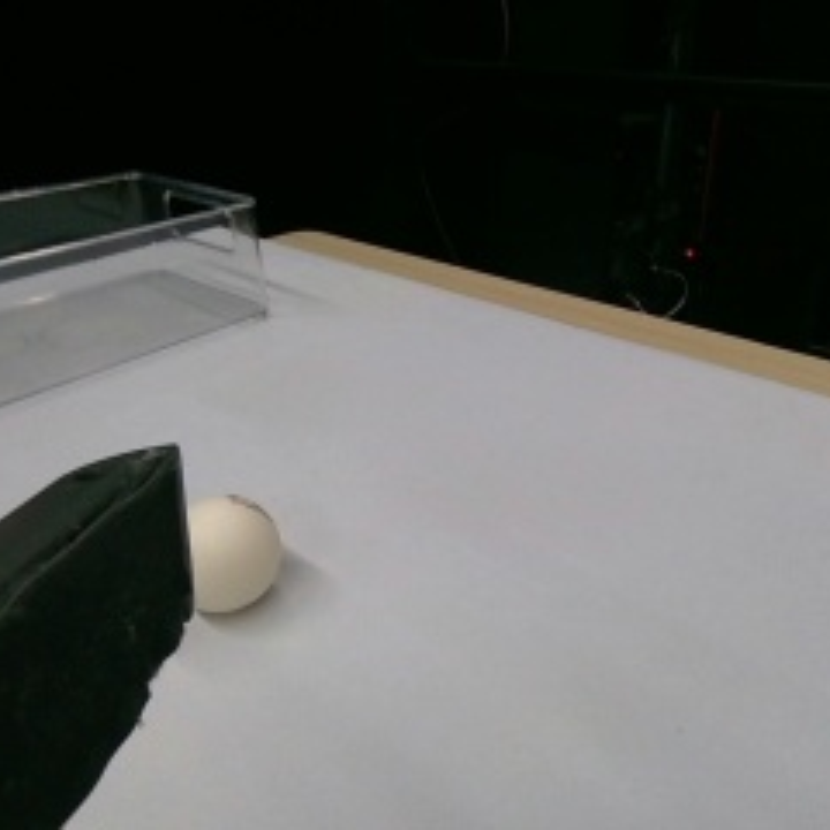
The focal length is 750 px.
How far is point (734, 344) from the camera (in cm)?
48.6
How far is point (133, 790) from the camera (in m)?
0.204
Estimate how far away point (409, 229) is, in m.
1.384
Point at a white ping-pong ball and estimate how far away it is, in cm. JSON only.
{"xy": [229, 527], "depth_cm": 24.4}
